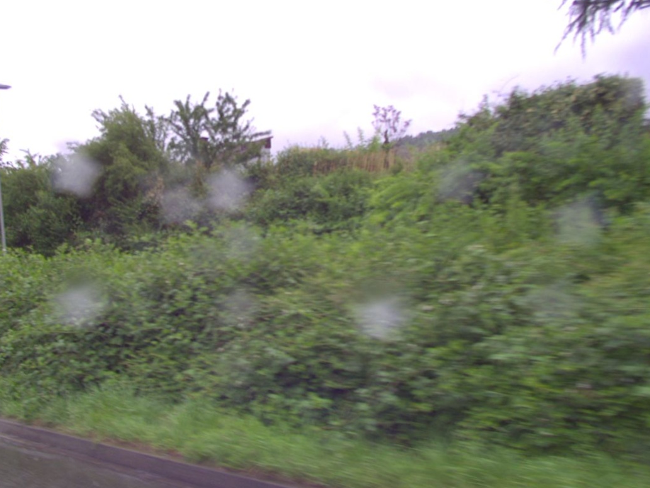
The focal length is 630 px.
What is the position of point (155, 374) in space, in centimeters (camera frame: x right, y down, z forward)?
(-192, 144, 688)

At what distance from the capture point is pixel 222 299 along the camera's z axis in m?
7.42

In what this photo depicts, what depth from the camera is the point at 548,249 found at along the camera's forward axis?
668 centimetres

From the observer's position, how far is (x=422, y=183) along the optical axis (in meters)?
12.8

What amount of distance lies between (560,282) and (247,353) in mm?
3042

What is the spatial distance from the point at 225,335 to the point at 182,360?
66 centimetres

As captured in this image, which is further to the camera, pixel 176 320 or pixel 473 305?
pixel 176 320

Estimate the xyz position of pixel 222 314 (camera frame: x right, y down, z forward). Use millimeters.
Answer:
(-1154, 769, 6957)

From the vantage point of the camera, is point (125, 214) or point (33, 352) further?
point (125, 214)

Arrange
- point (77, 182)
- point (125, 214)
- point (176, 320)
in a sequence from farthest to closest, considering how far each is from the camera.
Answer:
point (77, 182) → point (125, 214) → point (176, 320)

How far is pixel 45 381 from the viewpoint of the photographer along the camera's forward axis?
7.65m

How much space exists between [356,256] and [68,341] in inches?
160

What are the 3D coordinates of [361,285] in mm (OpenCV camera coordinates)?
(410, 474, 7376)

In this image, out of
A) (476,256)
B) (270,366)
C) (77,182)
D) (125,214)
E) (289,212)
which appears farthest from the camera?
(77,182)

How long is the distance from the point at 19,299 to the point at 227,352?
4.06 meters

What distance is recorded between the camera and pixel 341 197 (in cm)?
1568

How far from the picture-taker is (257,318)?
695 centimetres

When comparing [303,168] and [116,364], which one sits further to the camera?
[303,168]

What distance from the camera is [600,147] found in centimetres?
1164

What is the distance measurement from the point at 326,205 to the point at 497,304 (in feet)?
35.2

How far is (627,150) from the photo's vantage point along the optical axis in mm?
11028

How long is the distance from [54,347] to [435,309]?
532 cm

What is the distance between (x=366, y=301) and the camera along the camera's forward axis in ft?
21.4
